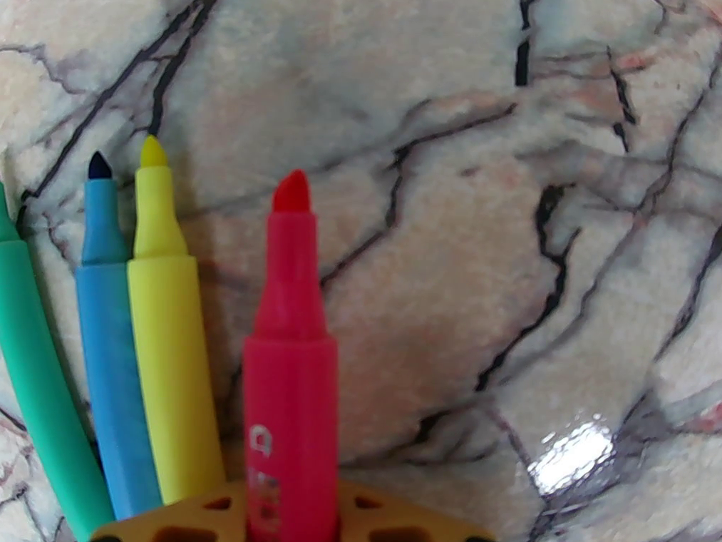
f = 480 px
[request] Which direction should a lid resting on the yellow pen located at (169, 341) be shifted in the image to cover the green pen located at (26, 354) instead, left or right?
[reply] Left
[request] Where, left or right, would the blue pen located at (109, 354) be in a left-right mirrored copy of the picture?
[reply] Right
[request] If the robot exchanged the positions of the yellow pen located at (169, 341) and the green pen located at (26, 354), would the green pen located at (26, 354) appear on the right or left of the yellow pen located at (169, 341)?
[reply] Right
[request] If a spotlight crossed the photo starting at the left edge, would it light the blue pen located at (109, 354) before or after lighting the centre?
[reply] Before
